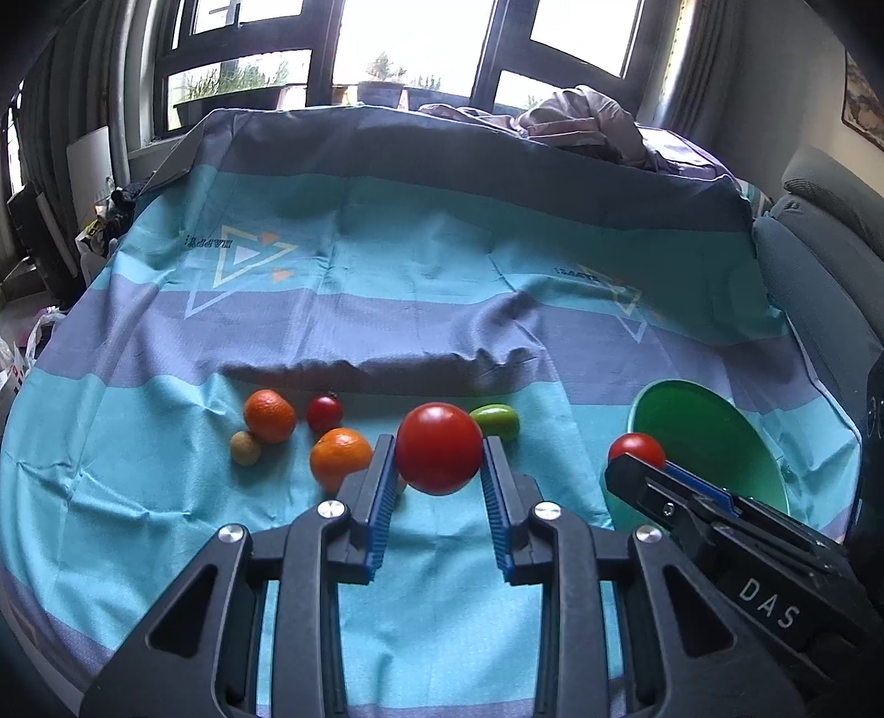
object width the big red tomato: 29 millimeters
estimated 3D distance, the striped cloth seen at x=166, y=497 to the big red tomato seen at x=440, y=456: 210 millimeters
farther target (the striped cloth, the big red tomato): the striped cloth
